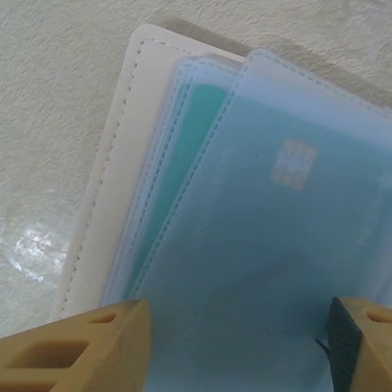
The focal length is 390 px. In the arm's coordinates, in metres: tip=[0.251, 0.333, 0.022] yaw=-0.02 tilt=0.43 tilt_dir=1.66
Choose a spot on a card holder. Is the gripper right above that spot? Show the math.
Card holder: at (114, 190)
Where the gripper would land: (243, 307)
Gap right in the image: about -0.034 m
Gap up in the image: about 0.030 m
Image right, in the arm's axes = (cos(yaw), sin(yaw)) = (cos(-0.02), sin(-0.02)) = (1.000, -0.020)
Image up, in the arm's axes = (-sin(yaw), cos(yaw)) = (0.020, 1.000)
Move = gap right * image right + gap up * image up = -0.034 * (1.000, -0.020) + 0.030 * (0.020, 1.000) = (-0.033, 0.031) m
Goal = tip + move = (0.251, 0.333) + (-0.033, 0.031) = (0.218, 0.364) m
Distance to move = sqrt((-0.033)^2 + 0.031^2) = 0.045 m
Lined up (within 0.02 m)? 0.045 >= 0.02, so no
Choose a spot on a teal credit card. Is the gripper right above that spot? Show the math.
Teal credit card: at (290, 199)
Where the gripper would land: (243, 307)
Gap right in the image: about 0.012 m
Gap up in the image: about 0.028 m
Image right, in the arm's axes = (cos(yaw), sin(yaw)) = (cos(-0.02), sin(-0.02)) = (1.000, -0.020)
Image up, in the arm's axes = (-sin(yaw), cos(yaw)) = (0.020, 1.000)
Move = gap right * image right + gap up * image up = 0.012 * (1.000, -0.020) + 0.028 * (0.020, 1.000) = (0.013, 0.028) m
Goal = tip + move = (0.251, 0.333) + (0.013, 0.028) = (0.264, 0.361) m
Distance to move = sqrt(0.013^2 + 0.028^2) = 0.031 m
Lined up (within 0.02 m)? 0.031 >= 0.02, so no
